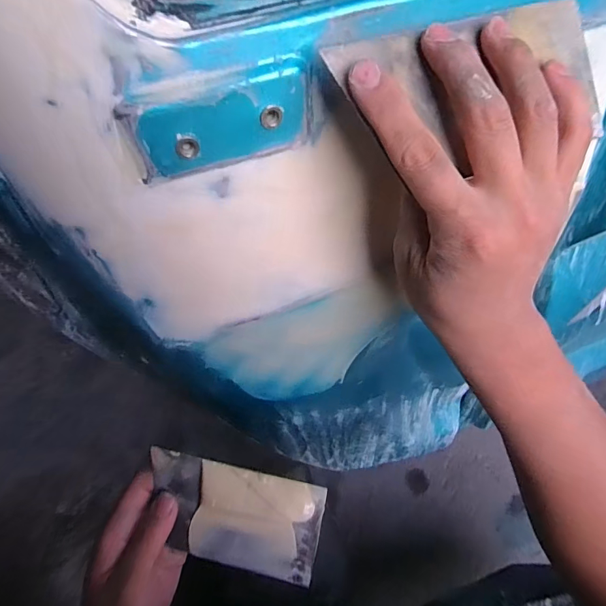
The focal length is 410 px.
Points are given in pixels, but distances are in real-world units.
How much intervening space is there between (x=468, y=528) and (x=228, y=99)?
104.2 cm

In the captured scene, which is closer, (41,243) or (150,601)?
(41,243)

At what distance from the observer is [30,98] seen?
7.30 inches

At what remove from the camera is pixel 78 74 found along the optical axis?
0.183 meters

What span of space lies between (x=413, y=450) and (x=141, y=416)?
2.408 ft

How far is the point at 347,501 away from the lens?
100.9 cm

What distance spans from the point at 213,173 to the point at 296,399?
0.273m

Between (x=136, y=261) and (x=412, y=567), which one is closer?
(x=136, y=261)

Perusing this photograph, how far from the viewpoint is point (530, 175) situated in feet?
0.653

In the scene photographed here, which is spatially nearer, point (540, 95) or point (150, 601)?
point (540, 95)

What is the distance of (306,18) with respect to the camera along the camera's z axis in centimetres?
19.7

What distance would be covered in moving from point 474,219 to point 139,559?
1.070 ft

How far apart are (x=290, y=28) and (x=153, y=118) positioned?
78mm

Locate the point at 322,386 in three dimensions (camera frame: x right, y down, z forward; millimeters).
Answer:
(20, 85, 420)

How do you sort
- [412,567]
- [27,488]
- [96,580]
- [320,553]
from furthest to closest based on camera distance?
[27,488], [412,567], [320,553], [96,580]

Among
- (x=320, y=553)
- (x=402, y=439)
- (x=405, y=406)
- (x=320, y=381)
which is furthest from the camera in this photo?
(x=320, y=553)

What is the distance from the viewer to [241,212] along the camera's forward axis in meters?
0.254

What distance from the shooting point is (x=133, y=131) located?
0.651 ft

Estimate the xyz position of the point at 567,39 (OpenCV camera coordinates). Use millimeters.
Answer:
(140, -140, 220)

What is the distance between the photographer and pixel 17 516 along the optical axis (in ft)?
3.483

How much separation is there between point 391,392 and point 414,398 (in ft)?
0.233

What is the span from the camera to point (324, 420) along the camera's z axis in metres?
0.492

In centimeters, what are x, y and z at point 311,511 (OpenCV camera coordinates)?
(0.7, 16.1, 31.9)
